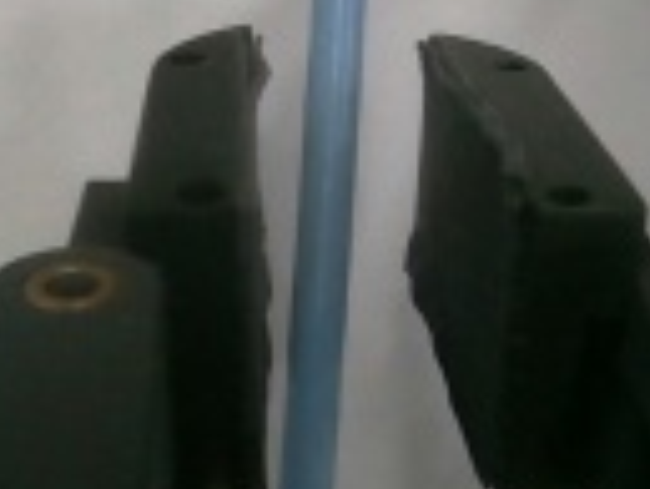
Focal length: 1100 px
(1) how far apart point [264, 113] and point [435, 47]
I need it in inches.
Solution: 1.0 in
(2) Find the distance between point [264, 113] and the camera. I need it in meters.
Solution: 0.125 m
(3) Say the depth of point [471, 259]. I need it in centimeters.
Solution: 9.3 cm
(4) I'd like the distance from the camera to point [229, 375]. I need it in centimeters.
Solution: 8.5 cm
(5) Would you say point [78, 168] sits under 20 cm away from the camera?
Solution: yes
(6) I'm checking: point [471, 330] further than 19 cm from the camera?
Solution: no
